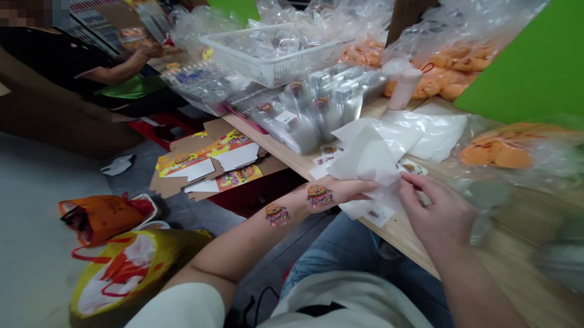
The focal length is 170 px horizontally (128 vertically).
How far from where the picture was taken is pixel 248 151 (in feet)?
2.519

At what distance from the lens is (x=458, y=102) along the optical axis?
0.487 m

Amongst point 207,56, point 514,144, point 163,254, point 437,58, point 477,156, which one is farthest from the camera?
point 207,56

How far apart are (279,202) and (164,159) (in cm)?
72.3

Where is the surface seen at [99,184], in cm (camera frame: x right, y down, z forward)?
(-168.0, 22.6, 170.7)

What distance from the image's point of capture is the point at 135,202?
1.341 metres

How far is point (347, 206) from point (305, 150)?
0.227 meters

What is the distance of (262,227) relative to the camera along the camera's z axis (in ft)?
0.826

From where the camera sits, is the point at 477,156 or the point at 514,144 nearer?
the point at 514,144

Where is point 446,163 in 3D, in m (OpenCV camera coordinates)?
(0.408, -0.002, 0.420)

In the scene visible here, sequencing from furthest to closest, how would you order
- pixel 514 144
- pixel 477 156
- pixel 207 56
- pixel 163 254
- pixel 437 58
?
pixel 207 56 > pixel 163 254 > pixel 437 58 > pixel 477 156 > pixel 514 144

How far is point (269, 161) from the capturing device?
2.192 ft

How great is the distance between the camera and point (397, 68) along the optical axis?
49.7 cm

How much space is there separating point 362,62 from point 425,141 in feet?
1.760

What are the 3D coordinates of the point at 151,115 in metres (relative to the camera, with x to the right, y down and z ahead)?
(-1.029, -0.486, 1.329)

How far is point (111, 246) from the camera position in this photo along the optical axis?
38.17 inches

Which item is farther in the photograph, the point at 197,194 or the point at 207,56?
the point at 207,56

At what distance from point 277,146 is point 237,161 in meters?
0.224

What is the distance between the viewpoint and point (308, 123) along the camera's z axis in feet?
1.305

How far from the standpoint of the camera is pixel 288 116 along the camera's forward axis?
1.227 feet

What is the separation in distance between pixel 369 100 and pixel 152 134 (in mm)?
1693

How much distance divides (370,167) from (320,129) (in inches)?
9.77

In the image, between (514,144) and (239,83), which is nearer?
(514,144)
